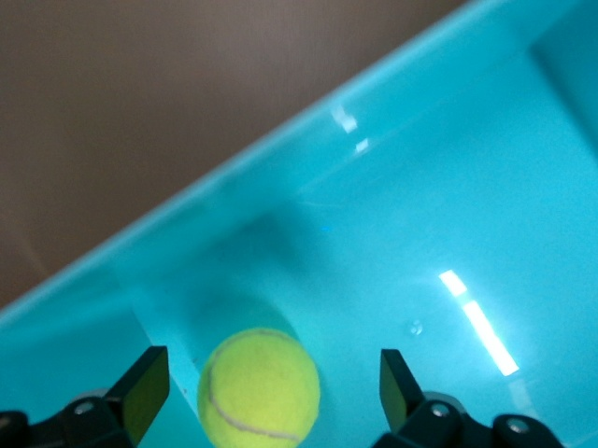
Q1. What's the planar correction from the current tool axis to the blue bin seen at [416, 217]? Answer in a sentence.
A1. It's 7.8 centimetres to the right and 5.9 centimetres up in the gripper's frame.

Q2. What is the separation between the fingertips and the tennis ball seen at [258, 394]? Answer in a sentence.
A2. Distance is 2.3 centimetres.

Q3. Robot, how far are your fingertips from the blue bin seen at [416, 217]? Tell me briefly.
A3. 11.1 centimetres in a straight line.

